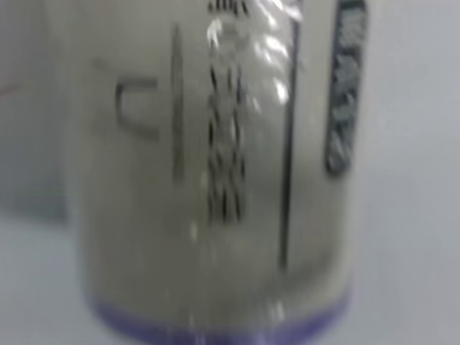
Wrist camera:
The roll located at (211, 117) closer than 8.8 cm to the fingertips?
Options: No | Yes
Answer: Yes
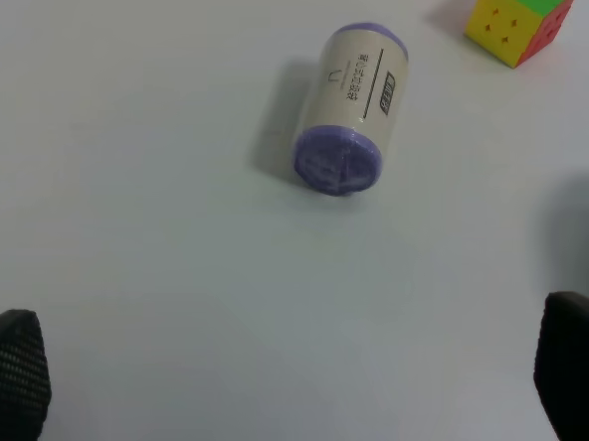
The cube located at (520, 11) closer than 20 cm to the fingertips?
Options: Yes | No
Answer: No
